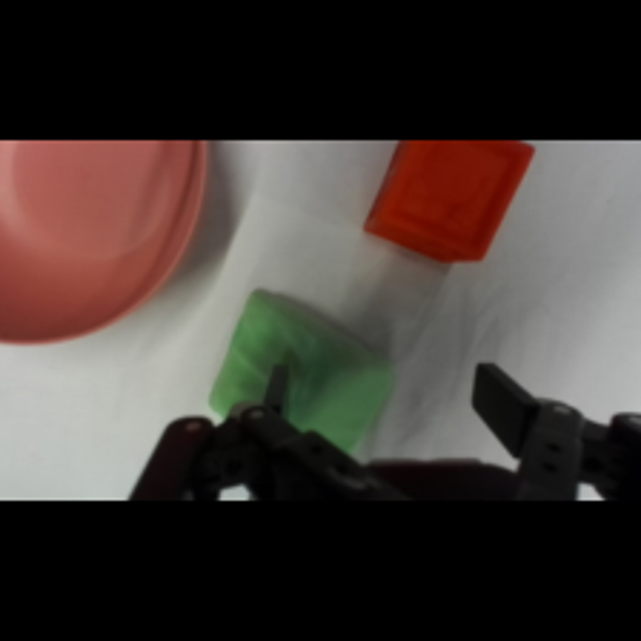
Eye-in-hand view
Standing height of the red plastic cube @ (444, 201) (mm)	53
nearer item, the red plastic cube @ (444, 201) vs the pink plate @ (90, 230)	red plastic cube
